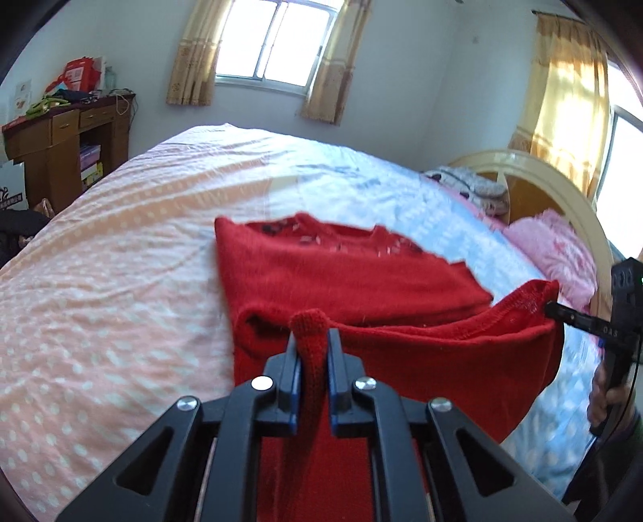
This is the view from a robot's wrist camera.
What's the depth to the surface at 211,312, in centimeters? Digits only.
19.2
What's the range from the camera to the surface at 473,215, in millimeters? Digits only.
941
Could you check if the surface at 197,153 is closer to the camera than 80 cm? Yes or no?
yes
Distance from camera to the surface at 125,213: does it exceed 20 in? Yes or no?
no
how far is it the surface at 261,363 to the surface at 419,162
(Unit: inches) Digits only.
99.9
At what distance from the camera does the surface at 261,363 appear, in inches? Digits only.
6.4
